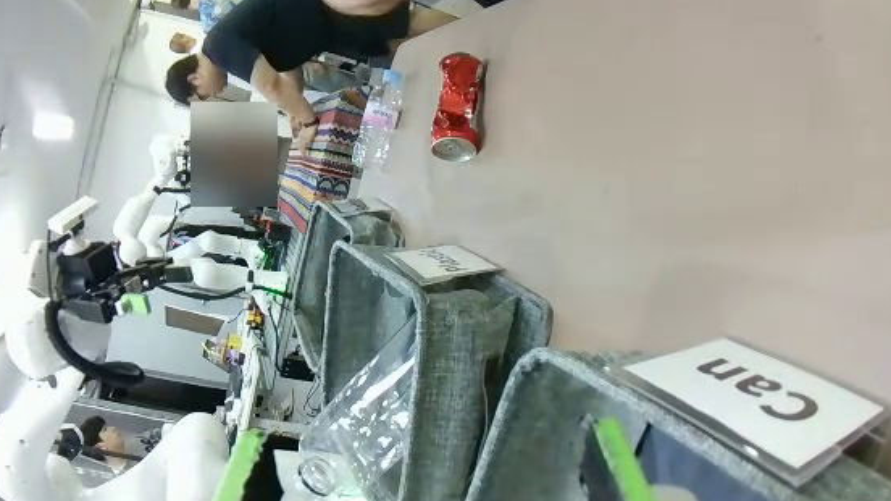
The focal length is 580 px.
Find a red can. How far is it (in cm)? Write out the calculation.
Pixel: (459, 109)
Edges: (455, 161), (460, 54)
Size in pixels = sqrt((460 - 455)^2 + (161 - 54)^2) = 107 px
Physical size ≈ 12.5 cm
Distance from the camera = focal length * physical size / size in pixels = 580 * 12.5 / 107 = 67.8 cm
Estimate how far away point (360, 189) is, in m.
1.080
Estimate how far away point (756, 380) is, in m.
0.235
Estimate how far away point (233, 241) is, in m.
3.215
